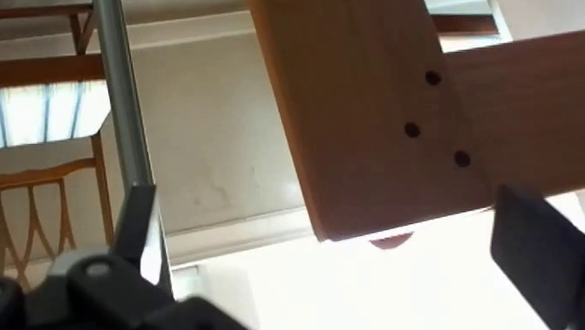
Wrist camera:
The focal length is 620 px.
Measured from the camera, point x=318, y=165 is 43.1cm away.
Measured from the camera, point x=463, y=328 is 194.2cm away.
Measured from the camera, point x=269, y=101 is 191.8cm away.
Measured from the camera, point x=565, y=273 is 13.9cm away.
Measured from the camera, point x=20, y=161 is 158.2cm away.
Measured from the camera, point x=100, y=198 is 163.4cm away.
